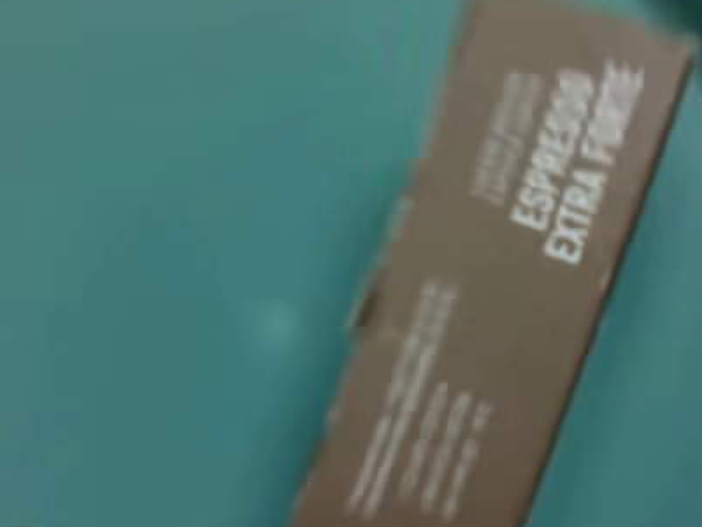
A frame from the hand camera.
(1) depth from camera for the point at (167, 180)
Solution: 8.5 in
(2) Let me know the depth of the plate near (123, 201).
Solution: 8.6 in
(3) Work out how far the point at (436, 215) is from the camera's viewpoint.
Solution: 5.7 in
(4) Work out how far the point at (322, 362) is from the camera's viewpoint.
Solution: 8.3 in
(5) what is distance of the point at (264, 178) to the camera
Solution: 8.5 in
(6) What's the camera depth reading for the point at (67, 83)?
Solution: 8.6 in
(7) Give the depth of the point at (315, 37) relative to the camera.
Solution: 8.5 in
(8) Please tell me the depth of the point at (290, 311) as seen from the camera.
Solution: 8.4 in
